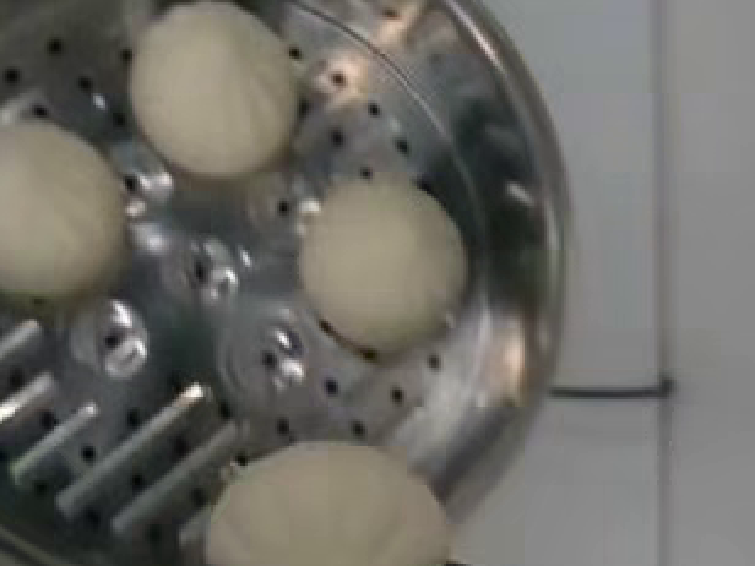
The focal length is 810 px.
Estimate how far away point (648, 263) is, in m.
0.56
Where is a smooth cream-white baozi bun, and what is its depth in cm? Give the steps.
Pixel: (216, 101)
Edges: (214, 1), (214, 177)
Span in pixels = 177 - 1 = 176 px
True span: about 7.2 cm
Distance from the camera = focal length * true span / span in pixels = 810 * 7.2 / 176 = 33.1 cm
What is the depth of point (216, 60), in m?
0.34
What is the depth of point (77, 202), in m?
0.32
